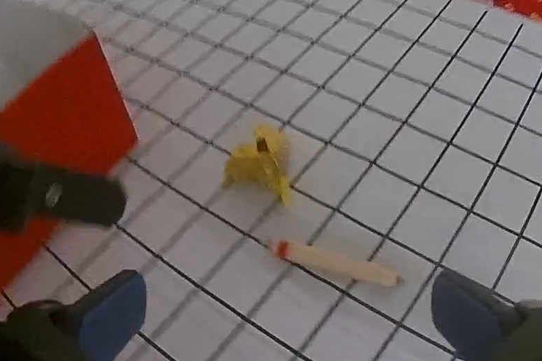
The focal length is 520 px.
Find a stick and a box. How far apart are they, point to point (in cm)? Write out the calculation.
Stick: at (337, 262), depth ≈ 30.8 cm
Box: at (68, 114), depth ≈ 32.3 cm
Difference across the image ≈ 20.0 cm
Depth difference = 32.3 - 30.8 = 1.5 cm
Straight-line distance = √(difference across the image² + depth difference²) = √(20.0² + 1.5²) = 20.1 cm
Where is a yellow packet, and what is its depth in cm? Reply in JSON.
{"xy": [260, 161], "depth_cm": 33.1}
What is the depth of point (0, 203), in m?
0.109
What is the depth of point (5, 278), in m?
0.315
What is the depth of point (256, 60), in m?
0.449
